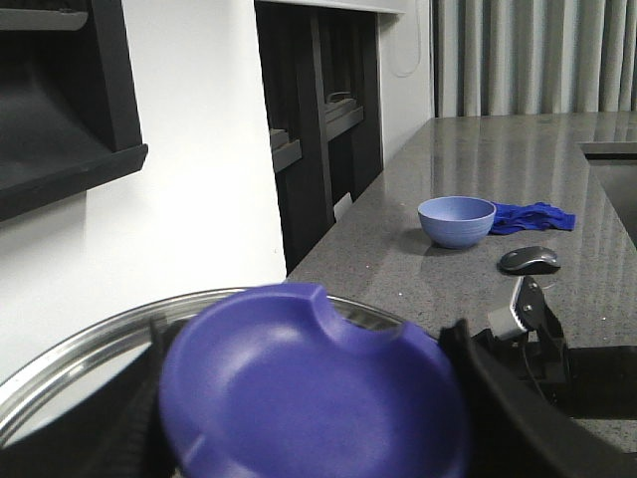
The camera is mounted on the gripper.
<question>camera to the spot at column 76, row 166 distance pls
Report lengths in m.</question>
<answer>0.377 m</answer>
<question>Work out how far the spot at column 601, row 62 is from the camera's viewpoint. Report lengths in m.</question>
<answer>2.239 m</answer>
<question>Is it the spot at column 552, row 15 or the spot at column 104, row 250 that's farther from the camera?</question>
<answer>the spot at column 552, row 15</answer>
